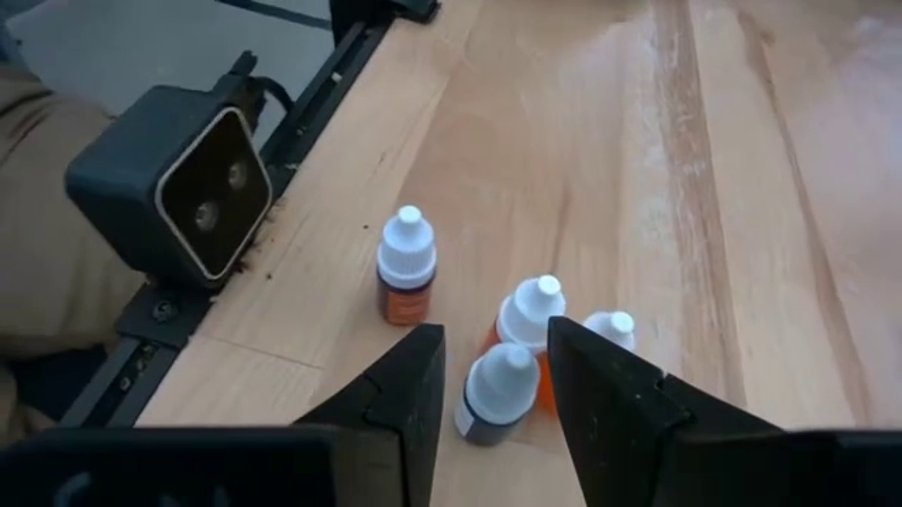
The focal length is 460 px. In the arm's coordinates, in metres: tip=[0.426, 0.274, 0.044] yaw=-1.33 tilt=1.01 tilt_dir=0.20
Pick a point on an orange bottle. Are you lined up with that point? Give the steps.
Orange bottle: pixel (532, 323)
Going straight down, the gripper lands at: (495, 337)
Error right in the picture ≈ 0.010 m
Error up in the picture ≈ 0.008 m
Picture right, in the arm's axes = (cos(yaw), sin(yaw)) = (cos(-1.33), sin(-1.33)) = (0.238, -0.971)
Picture up, in the arm's axes = (-sin(yaw), cos(yaw)) = (0.971, 0.238)
Move = error right * picture right + error up * picture up = 0.010 * (0.238, -0.971) + 0.008 * (0.971, 0.238) = (0.010, -0.008) m
Goal = tip + move = (0.426, 0.274) + (0.010, -0.008) = (0.436, 0.266) m
Distance to move = sqrt(0.010^2 + (-0.008)^2) = 0.013 m
Lined up (within 0.02 m)? 0.013 < 0.02, so yes
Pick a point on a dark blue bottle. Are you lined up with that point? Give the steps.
Dark blue bottle: pixel (496, 397)
Going straight down, the gripper lands at: (495, 337)
Error right in the picture ≈ 0.000 m
Error up in the picture ≈ -0.011 m
Picture right, in the arm's axes = (cos(yaw), sin(yaw)) = (cos(-1.33), sin(-1.33)) = (0.238, -0.971)
Picture up, in the arm's axes = (-sin(yaw), cos(yaw)) = (0.971, 0.238)
Move = error right * picture right + error up * picture up = 0.000 * (0.238, -0.971) + (-0.011) * (0.971, 0.238) = (-0.011, -0.003) m
Goal = tip + move = (0.426, 0.274) + (-0.011, -0.003) = (0.415, 0.271) m
Distance to move = sqrt((-0.011)^2 + (-0.003)^2) = 0.011 m
Lined up (within 0.02 m)? 0.011 < 0.02, so yes
